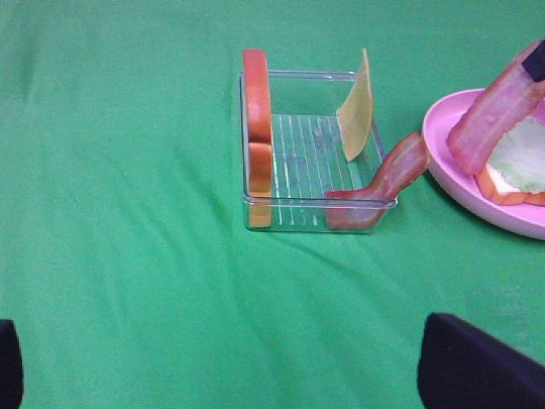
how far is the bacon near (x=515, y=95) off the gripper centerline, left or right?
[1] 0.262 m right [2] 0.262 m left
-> [1] 0.262 m right
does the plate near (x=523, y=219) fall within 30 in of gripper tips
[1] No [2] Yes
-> [2] Yes
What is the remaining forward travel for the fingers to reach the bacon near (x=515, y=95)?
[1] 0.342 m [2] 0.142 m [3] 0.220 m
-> [1] 0.342 m
